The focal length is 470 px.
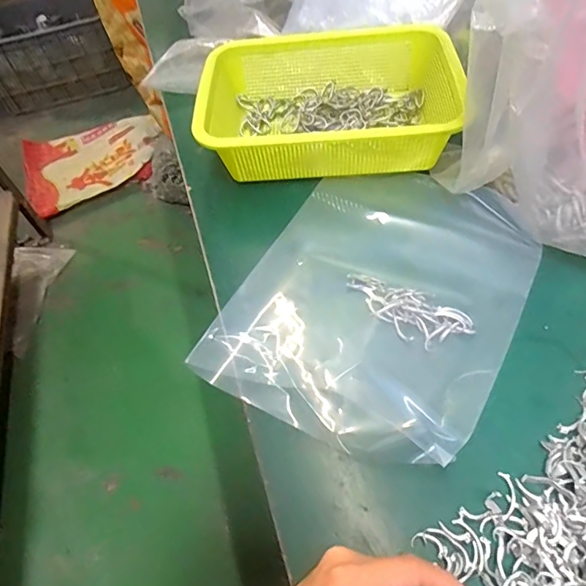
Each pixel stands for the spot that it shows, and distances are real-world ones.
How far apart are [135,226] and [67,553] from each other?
0.91 meters

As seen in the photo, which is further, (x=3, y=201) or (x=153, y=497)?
(x=3, y=201)

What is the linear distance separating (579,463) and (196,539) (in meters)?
0.86

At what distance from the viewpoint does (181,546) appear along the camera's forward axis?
0.96m

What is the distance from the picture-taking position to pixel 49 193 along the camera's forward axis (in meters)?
1.53

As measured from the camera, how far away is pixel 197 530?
977 millimetres

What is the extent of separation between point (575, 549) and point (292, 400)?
0.20m

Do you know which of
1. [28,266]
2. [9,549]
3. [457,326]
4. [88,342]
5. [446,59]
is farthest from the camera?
[28,266]

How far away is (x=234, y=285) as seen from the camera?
419 millimetres

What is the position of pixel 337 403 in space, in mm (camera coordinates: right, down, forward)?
(34, 85, 359)

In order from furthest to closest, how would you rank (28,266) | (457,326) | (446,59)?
(28,266)
(446,59)
(457,326)

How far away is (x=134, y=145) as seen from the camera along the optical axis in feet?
5.01

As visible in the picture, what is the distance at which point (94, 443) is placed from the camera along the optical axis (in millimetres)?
1111

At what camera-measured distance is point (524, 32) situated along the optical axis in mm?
283

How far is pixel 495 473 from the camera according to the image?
319 mm

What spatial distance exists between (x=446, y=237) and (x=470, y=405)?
0.18 meters

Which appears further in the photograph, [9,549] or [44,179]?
[44,179]

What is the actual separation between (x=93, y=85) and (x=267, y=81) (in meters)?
1.56

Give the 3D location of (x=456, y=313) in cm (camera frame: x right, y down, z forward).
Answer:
(13.5, 1.7, 38.9)

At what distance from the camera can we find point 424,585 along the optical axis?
242 mm

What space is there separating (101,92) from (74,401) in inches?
49.52

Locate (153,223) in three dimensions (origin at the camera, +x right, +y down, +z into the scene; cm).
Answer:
(-43.3, -21.6, 145.3)

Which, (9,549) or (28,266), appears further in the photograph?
(28,266)
